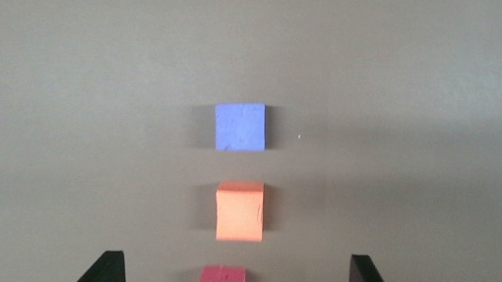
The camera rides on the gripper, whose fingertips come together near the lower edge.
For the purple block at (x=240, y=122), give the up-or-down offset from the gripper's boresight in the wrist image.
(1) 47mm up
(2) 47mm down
(1) 47mm up
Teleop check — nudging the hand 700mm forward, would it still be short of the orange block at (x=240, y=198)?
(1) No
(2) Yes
(1) No
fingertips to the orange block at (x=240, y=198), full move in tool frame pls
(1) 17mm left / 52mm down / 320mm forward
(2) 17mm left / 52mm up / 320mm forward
(1) 17mm left / 52mm down / 320mm forward
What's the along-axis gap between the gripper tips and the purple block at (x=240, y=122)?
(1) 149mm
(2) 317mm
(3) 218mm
(2) 317mm
